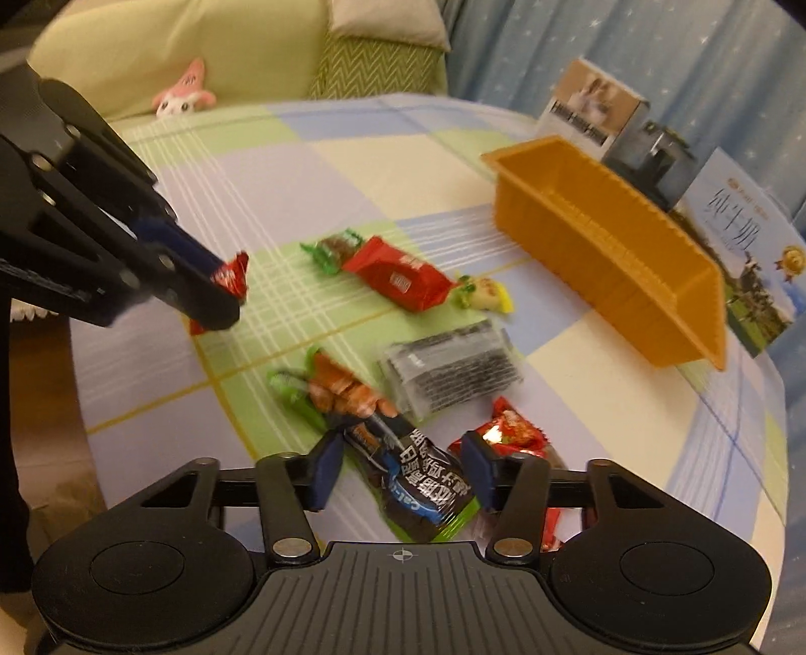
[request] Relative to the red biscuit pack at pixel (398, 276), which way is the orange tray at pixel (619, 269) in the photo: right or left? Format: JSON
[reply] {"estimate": "right"}
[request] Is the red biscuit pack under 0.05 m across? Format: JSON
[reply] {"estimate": true}
